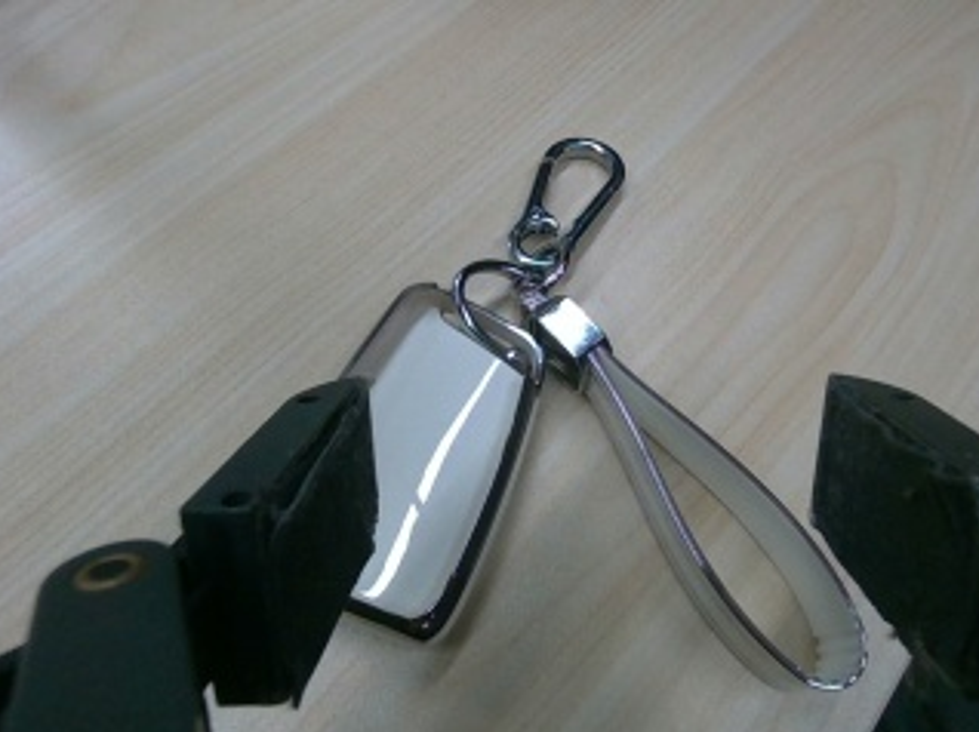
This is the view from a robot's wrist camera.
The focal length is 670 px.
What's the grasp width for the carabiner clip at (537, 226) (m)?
0.018 m.
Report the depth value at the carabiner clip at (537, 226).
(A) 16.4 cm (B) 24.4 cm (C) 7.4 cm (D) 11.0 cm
(A)
